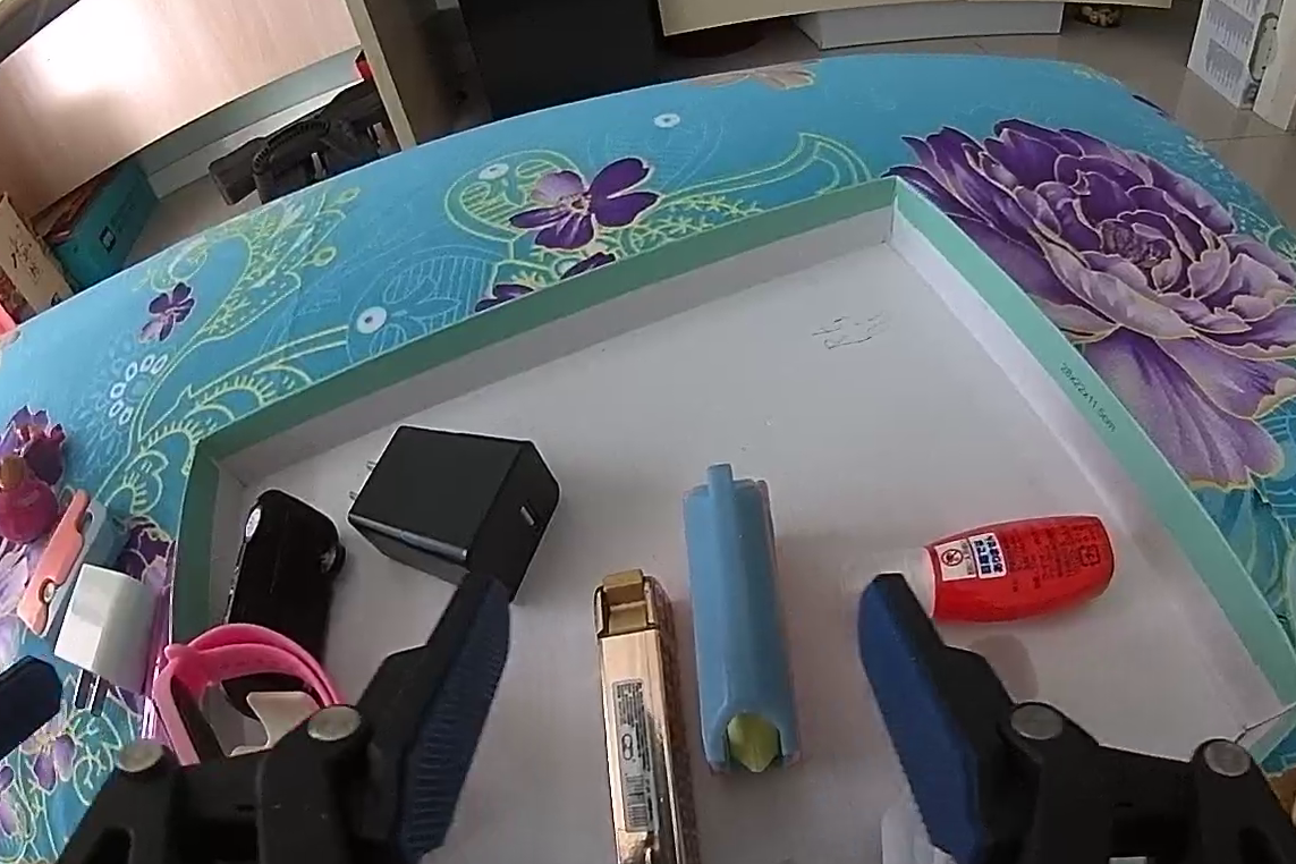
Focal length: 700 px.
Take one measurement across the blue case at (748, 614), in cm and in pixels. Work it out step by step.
Real span ~ 1.9 cm
Edges: (693, 620), (779, 611)
Apparent span = sqrt((779 - 693)**2 + (620 - 611)**2) = 86 px
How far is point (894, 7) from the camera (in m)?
1.220
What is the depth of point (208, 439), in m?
0.220
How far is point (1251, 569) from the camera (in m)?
0.159
